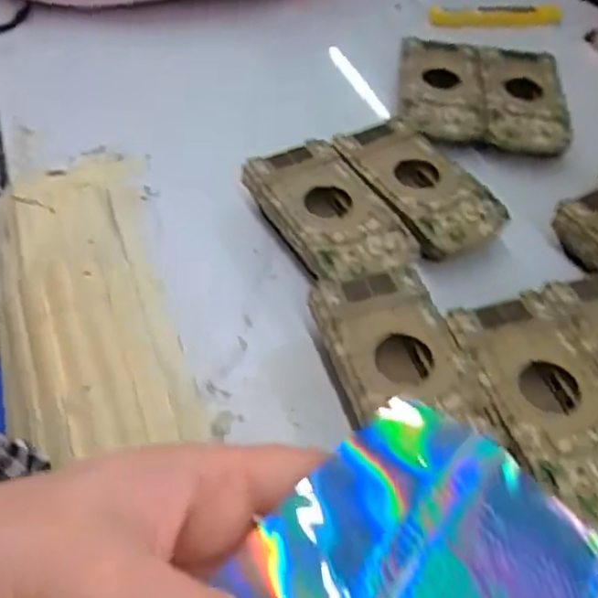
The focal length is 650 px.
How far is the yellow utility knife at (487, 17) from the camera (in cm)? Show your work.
Edges: (428, 17), (562, 15)
Physical size across the line of sight ≈ 10.3 cm
Size in pixels = √((562 − 428)² + (17 − 15)²) = 134 px
Depth = focal length × physical size / size in pixels = 650 × 10.3 / 134 = 50.0 cm
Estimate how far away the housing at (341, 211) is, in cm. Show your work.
Edges: (244, 164), (418, 255)
Physical size across the line of sight ≈ 9.8 cm
Size in pixels = √((418 − 244)² + (255 − 164)²) = 196 px
Depth = focal length × physical size / size in pixels = 650 × 9.8 / 196 = 32.5 cm
